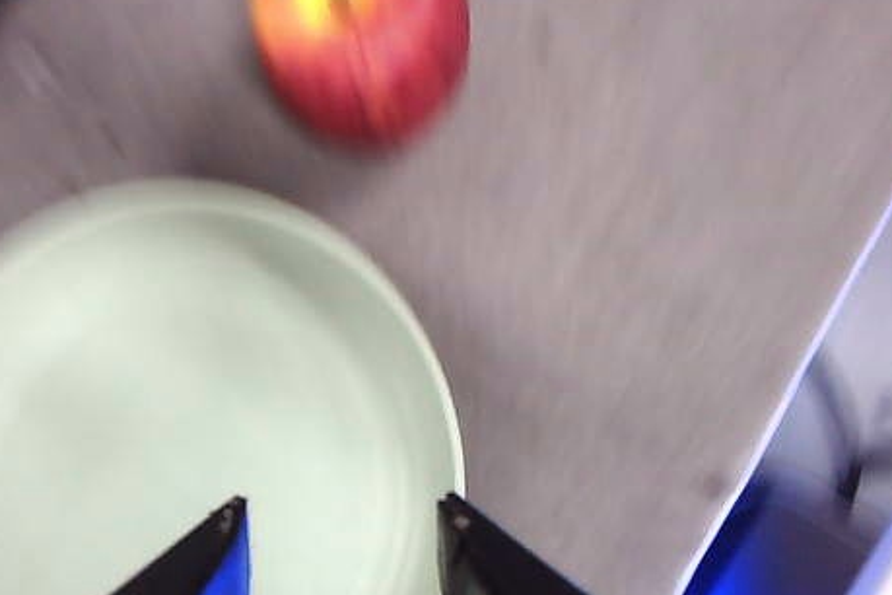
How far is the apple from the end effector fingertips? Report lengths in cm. 17.7 cm
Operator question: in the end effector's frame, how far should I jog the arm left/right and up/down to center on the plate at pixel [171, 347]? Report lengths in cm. left by 6.0 cm, then down by 3.5 cm
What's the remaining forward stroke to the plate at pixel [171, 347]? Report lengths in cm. 17.9 cm
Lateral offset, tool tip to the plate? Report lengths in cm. left by 6.0 cm
